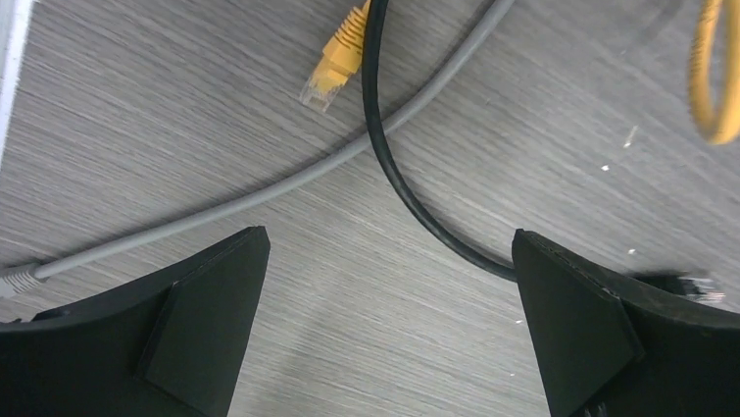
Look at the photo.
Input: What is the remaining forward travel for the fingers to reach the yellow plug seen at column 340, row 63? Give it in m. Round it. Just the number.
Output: 0.06
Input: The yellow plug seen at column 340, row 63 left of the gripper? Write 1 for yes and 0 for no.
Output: 1
